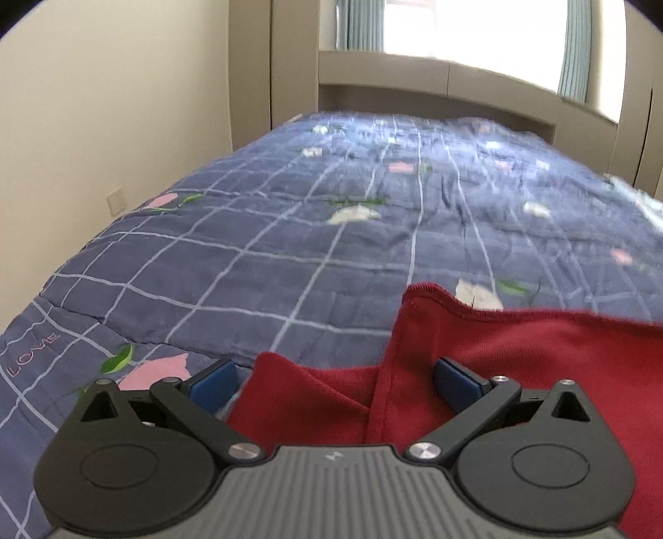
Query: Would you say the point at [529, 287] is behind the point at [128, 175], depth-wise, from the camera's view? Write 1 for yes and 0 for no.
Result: 0
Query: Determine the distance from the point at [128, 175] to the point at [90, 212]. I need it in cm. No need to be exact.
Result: 24
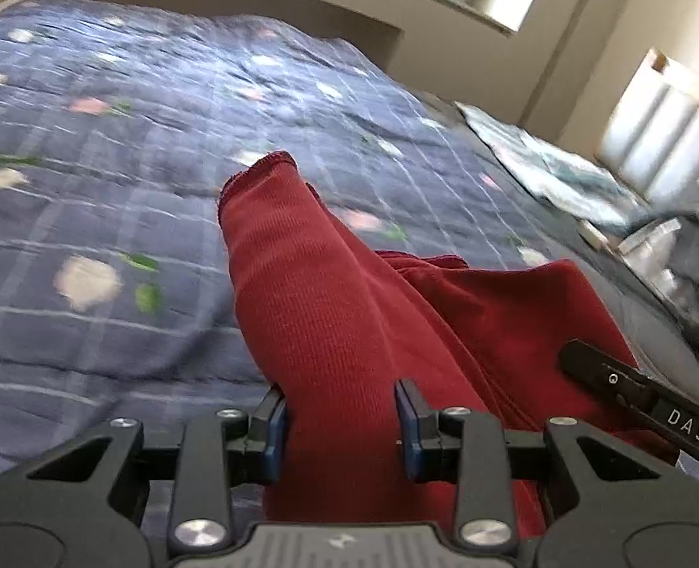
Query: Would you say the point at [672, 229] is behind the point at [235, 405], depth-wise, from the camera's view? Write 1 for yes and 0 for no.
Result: 1
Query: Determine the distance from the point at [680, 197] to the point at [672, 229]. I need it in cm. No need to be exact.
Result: 10
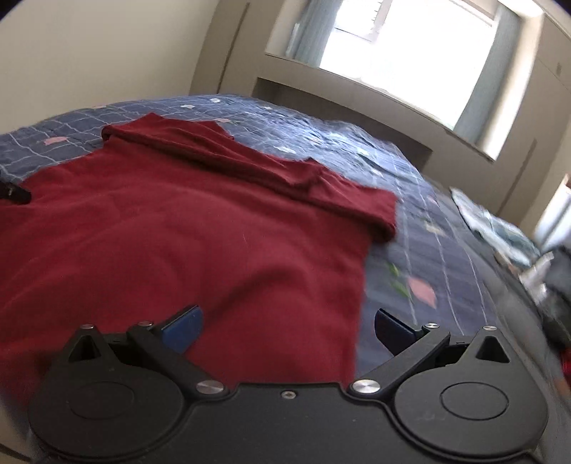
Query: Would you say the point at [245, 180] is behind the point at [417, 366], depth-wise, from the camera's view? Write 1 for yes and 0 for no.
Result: 1
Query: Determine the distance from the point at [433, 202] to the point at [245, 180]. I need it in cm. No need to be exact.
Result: 51
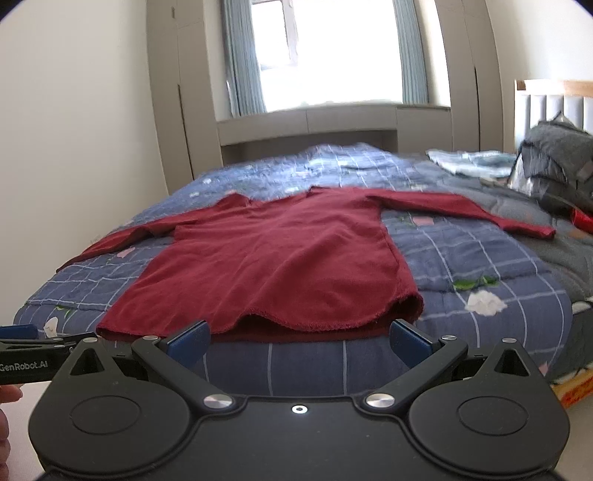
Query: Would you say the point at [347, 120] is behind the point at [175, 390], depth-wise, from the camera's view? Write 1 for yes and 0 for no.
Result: 1
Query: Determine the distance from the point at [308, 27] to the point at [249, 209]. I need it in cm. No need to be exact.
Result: 251
